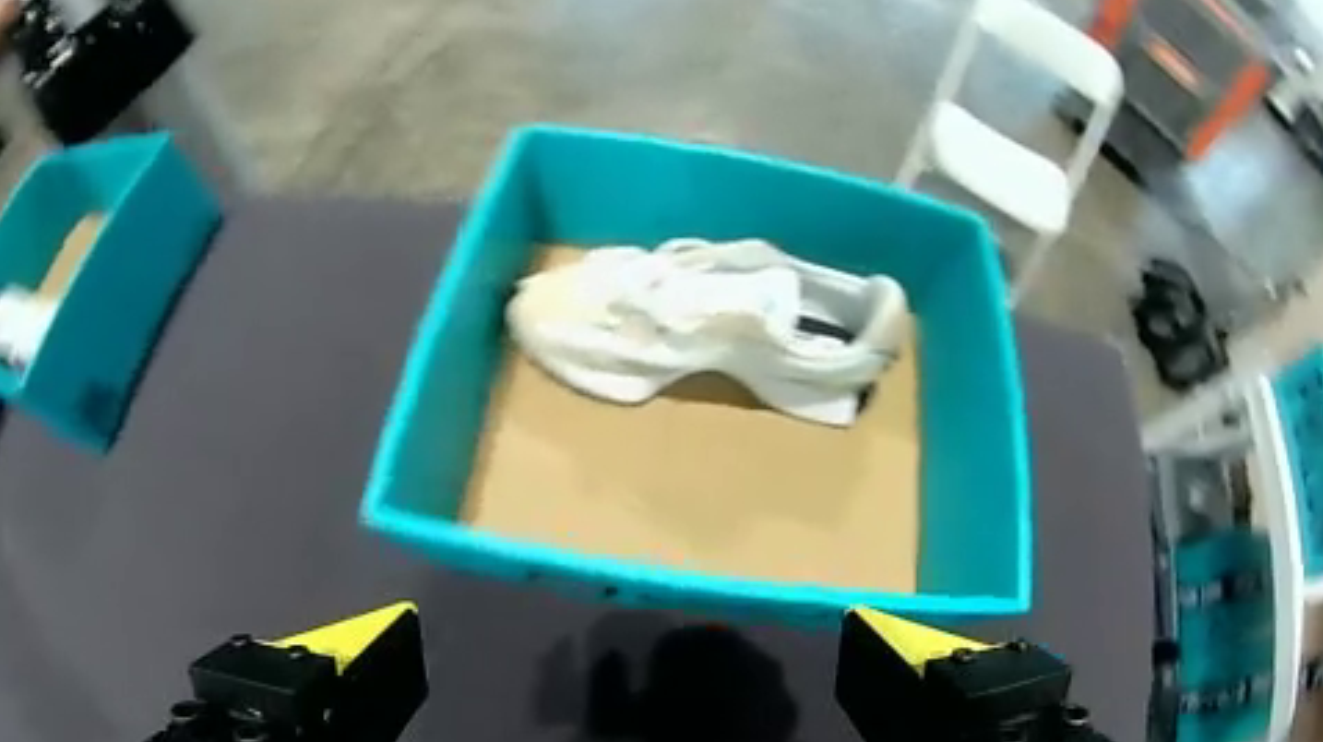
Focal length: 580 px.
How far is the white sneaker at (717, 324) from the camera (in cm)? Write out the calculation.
Physical size ~ 28.0 cm
Opposite edges: (511, 303), (902, 344)
Apparent size = sqrt((902 - 511)**2 + (344 - 303)**2) = 393 px
Depth = focal length * physical size / apparent size = 580 * 28.0 / 393 = 41.3 cm
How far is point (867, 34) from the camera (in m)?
2.164
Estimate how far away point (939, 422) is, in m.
0.420
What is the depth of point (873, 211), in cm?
40.7
